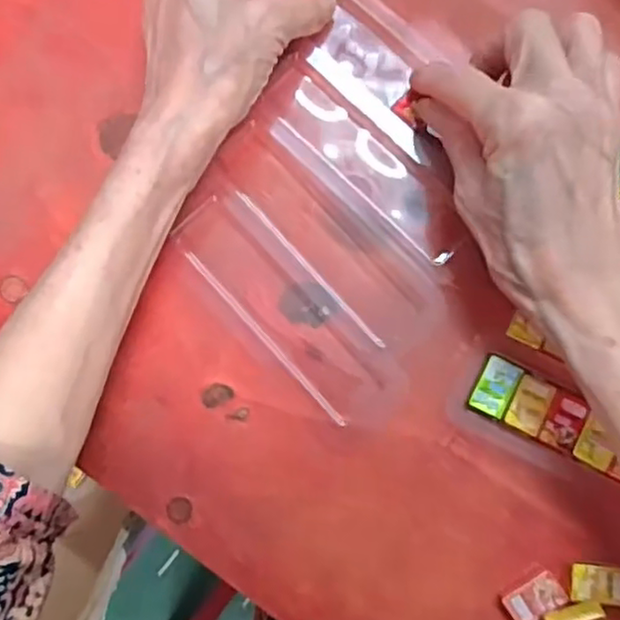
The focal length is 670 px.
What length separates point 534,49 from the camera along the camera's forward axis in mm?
280

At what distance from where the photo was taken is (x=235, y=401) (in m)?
0.321

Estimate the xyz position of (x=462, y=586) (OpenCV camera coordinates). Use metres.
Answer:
(0.069, 0.127, 0.313)

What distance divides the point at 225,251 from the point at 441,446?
0.138 meters

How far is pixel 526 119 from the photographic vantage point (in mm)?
262

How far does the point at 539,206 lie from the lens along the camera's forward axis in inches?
10.57

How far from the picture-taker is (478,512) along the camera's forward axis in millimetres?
315

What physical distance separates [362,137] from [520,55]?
0.266 ft

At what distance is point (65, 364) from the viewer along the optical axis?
261mm

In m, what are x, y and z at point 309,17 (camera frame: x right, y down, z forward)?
(-0.001, -0.135, 0.312)

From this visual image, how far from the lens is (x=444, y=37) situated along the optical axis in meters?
0.335

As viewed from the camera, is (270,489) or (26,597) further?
(270,489)

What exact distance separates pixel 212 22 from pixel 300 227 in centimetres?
10.1

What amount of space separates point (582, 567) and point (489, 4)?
270 mm

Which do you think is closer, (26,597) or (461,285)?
(26,597)

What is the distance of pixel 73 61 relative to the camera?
1.102 ft

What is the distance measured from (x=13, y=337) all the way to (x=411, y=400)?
178 mm

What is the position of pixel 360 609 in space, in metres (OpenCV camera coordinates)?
(0.023, 0.139, 0.315)

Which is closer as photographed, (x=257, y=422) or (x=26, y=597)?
(x=26, y=597)

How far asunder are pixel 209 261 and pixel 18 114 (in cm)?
12.5

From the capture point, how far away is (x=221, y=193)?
1.082ft
